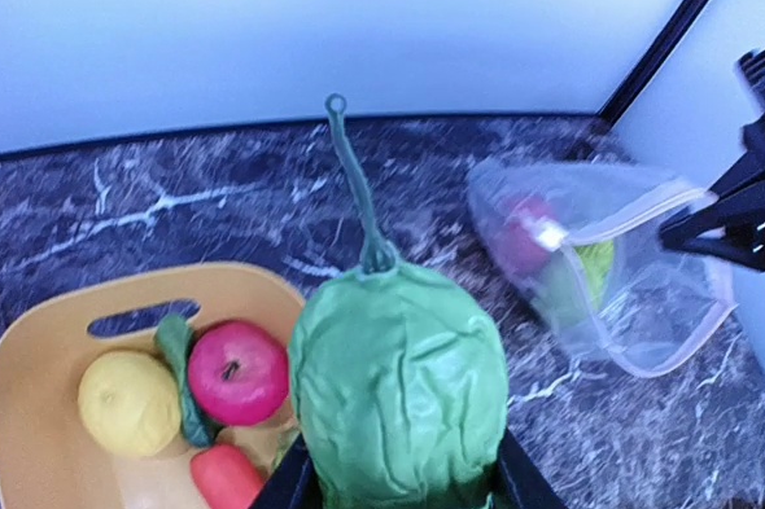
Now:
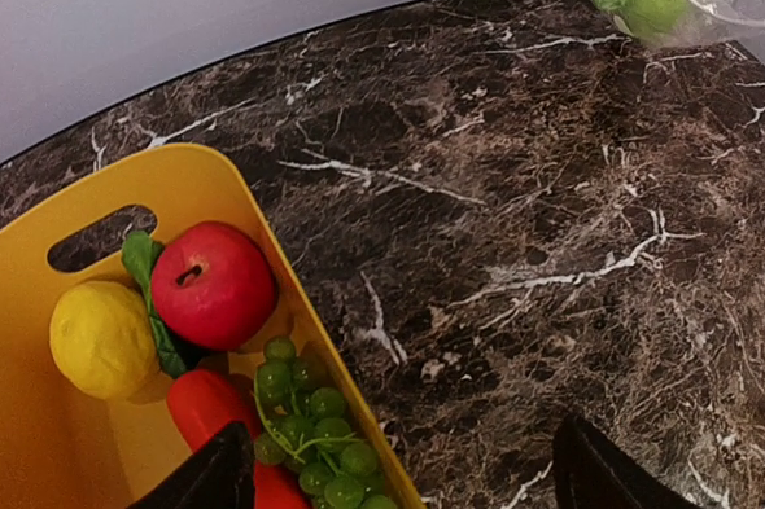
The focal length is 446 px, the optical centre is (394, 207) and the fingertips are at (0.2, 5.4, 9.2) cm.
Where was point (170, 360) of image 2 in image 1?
[194, 431]
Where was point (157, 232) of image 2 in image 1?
[195, 319]
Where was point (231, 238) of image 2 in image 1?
[268, 344]
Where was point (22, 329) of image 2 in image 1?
[48, 383]
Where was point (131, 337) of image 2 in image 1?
[167, 412]
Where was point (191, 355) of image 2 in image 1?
[212, 429]
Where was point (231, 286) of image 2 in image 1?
[270, 387]
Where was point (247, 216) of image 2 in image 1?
[283, 327]
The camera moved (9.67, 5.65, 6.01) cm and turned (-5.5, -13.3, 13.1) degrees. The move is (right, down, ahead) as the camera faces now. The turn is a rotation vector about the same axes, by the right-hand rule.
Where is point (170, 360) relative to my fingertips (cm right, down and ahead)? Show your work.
Match in image 1: (194, 431)
Lens distortion: large, but it has little effect on this depth
Corrected for the turn = (194, 431) rotated by (5.5, 13.3, -13.1) degrees = (358, 393)
Disparity in x = 358 - 170 = 188 px
Pixels from centre = 358 - 394 = -36 px
Depth = (focal length × move right - pixels from centre × move ahead) / disparity = (446 × 9.67 - (-36) × 6.01) / 188 = (4312.82 - (-216.36)) / 188 = 4529.18 / 188 = 24.1 cm
Right of the camera ≈ -13.9 cm
Down from the camera ≈ 9.5 cm
Offset = (right, down, depth) - fingertips = (-13.9, 9.5, 24.1) - (0.2, 5.4, 9.2) = (-14.1, 4.1, 14.9) cm
Would the fingertips close on that exact spot? no
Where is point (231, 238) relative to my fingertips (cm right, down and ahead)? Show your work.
Match in image 1: (268, 344)
Lens distortion: small
Corrected for the turn = (268, 344) rotated by (5.5, 13.3, -13.1) degrees = (403, 307)
Disparity in x = 403 - 231 = 172 px
Pixels from centre = 403 - 394 = 9 px
Depth = (focal length × move right - pixels from centre × move ahead) / disparity = (446 × 9.67 - 9 × 6.01) / 172 = (4312.82 - 54.09) / 172 = 4258.73 / 172 = 24.8 cm
Right of the camera ≈ -9.5 cm
Down from the camera ≈ 1.8 cm
Offset = (right, down, depth) - fingertips = (-9.5, 1.8, 24.8) - (0.2, 5.4, 9.2) = (-9.7, -3.6, 15.6) cm
Would the fingertips close on that exact spot? no
